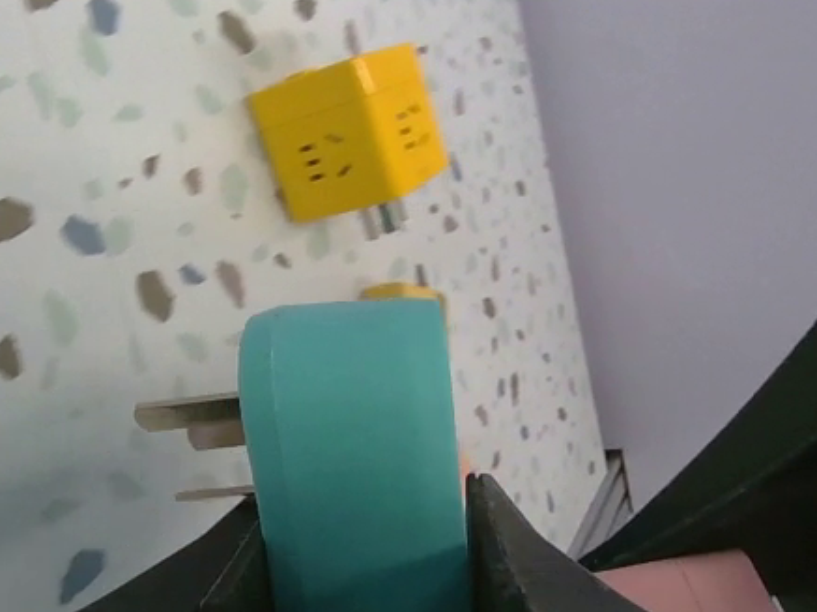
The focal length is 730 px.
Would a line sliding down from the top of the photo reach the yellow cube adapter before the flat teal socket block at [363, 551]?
yes
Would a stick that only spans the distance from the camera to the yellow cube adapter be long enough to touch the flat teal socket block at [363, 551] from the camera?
yes
